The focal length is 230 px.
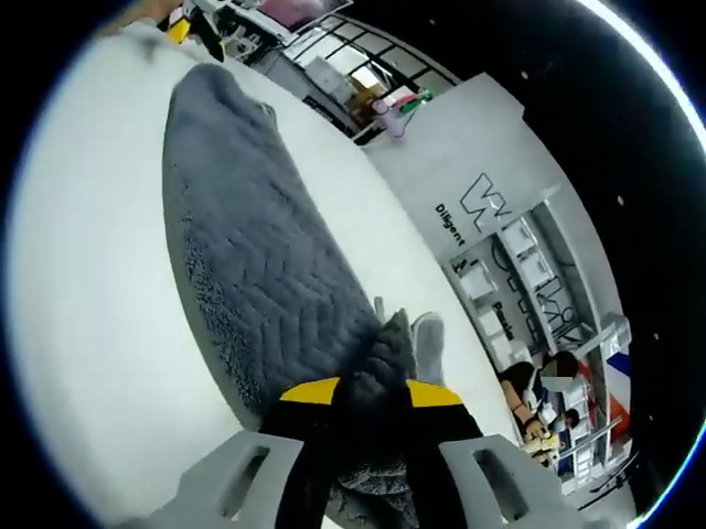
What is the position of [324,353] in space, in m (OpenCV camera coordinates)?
(-0.028, 0.052, 0.149)

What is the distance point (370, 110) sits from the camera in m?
2.28

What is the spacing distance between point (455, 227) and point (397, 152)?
1.10 m

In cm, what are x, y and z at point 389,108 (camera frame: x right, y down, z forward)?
(22.3, -162.9, 184.4)

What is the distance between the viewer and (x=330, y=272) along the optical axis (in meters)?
0.20

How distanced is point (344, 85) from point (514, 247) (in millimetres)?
2352

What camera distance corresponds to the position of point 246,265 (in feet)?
0.44

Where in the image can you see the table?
[88, 287]

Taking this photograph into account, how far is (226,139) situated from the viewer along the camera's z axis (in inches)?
6.55

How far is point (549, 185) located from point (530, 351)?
1.98 meters

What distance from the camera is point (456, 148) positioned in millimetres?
2261

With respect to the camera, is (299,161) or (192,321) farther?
(299,161)

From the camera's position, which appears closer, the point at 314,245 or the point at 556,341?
the point at 314,245

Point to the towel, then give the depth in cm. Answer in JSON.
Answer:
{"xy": [254, 254], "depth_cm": 14.3}

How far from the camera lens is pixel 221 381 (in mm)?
85

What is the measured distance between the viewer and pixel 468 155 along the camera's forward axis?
224.7cm

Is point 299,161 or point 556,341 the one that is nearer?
point 299,161

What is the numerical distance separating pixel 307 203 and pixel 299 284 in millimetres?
109

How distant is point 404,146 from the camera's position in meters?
2.42
